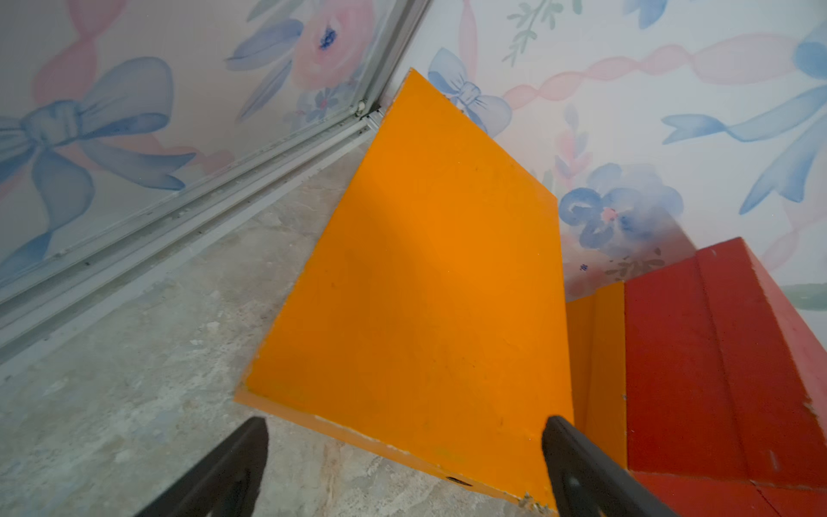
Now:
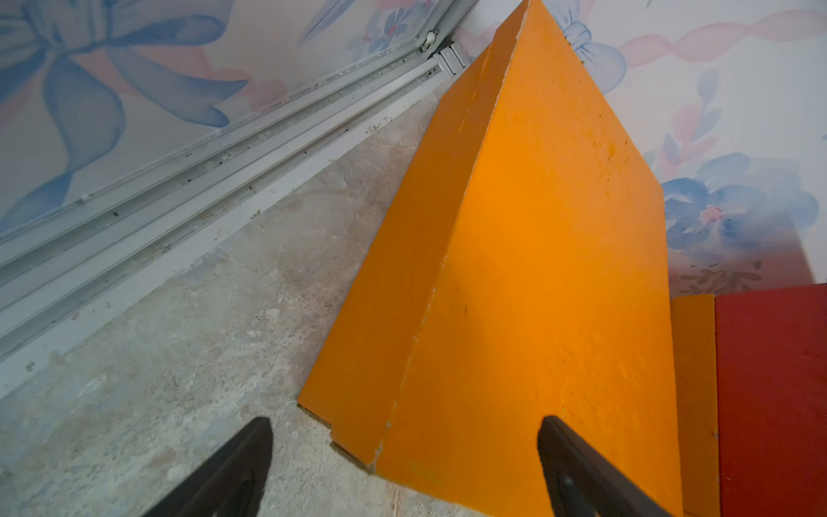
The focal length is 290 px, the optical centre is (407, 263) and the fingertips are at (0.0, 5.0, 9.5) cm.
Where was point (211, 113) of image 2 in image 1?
[168, 180]
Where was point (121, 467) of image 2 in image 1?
[76, 451]
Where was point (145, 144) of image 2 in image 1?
[112, 207]
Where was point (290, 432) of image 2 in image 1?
[228, 423]
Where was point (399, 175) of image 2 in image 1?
[329, 211]
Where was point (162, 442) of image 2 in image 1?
[112, 431]
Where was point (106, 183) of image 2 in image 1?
[80, 240]
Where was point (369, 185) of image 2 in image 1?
[302, 220]
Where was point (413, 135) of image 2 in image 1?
[341, 180]
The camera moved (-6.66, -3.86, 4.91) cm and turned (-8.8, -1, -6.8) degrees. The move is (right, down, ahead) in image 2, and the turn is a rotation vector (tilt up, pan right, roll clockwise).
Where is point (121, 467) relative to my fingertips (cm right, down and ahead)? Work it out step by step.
Match in image 1: (76, 451)
Lens distortion: small
With the camera's turn undone = (76, 451) rotated by (8.8, 1, 6.8) degrees = (94, 355)
Shift in y = 355 - 467 = -112 px
Pixels from centre = 355 - 263 = 92 px
Depth = (focal length × move down - pixels from centre × move ahead) / shift = (290 × (-3.86) - 92 × 4.91) / (-112) = (-1119.4 - 451.72) / (-112) = -1571.12 / (-112) = 14.0 cm
Right of the camera ≈ -13.9 cm
Down from the camera ≈ 9.3 cm
From the fingertips = (right, down, depth) - fingertips = (-13.9, 9.3, 14.0) - (0.0, 5.0, 9.5) = (-13.9, 4.3, 4.5) cm
If I closed now, would that point be between the fingertips? no
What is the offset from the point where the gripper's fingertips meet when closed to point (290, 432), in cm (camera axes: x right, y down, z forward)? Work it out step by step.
Match in image 1: (228, 423)
Lens distortion: small
With the camera's turn undone = (228, 423) rotated by (8.8, 1, 6.8) degrees = (232, 348)
Shift in y = 348 - 432 = -84 px
Pixels from centre = 348 - 263 = 85 px
Depth = (focal length × move down - pixels from centre × move ahead) / shift = (290 × (-3.86) - 85 × 4.91) / (-84) = (-1119.4 - 417.35) / (-84) = -1536.75 / (-84) = 18.3 cm
Right of the camera ≈ -7.4 cm
Down from the camera ≈ 10.0 cm
From the fingertips = (right, down, depth) - fingertips = (-7.4, 10.0, 18.3) - (0.0, 5.0, 9.5) = (-7.4, 5.0, 8.8) cm
If I closed now, would that point be between the fingertips? no
